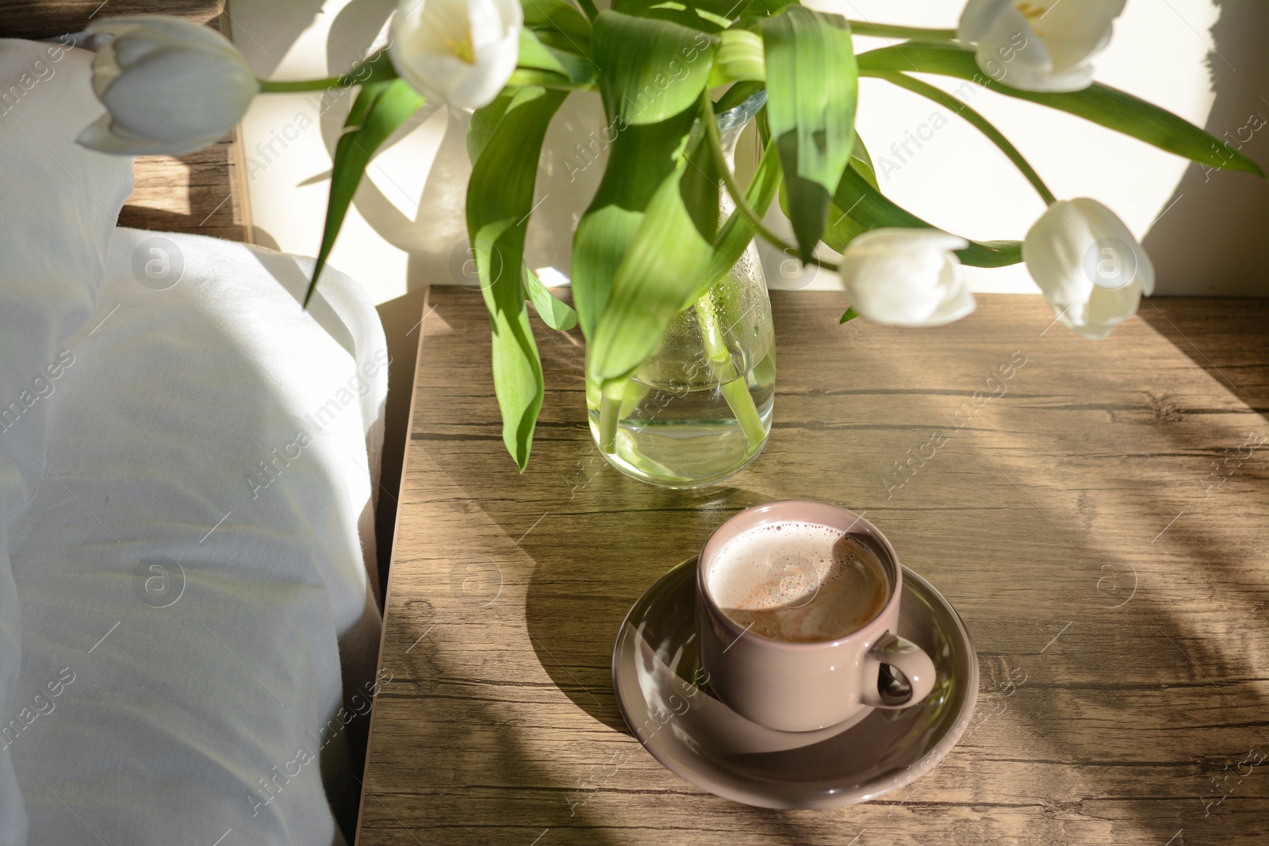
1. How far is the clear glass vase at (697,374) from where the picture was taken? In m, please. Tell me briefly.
The z-distance from the camera to the clear glass vase at (697,374) is 0.670 meters.
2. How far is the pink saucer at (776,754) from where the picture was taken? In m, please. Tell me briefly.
The z-distance from the camera to the pink saucer at (776,754) is 0.589 meters.
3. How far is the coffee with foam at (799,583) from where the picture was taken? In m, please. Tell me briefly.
The z-distance from the camera to the coffee with foam at (799,583) is 0.584 meters.
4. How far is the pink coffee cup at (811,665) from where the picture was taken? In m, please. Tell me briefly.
The z-distance from the camera to the pink coffee cup at (811,665) is 0.546 meters.
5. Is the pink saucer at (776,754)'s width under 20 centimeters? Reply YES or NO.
YES.
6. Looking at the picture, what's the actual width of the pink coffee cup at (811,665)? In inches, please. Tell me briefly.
Side to side, the width of the pink coffee cup at (811,665) is about 3.5 inches.
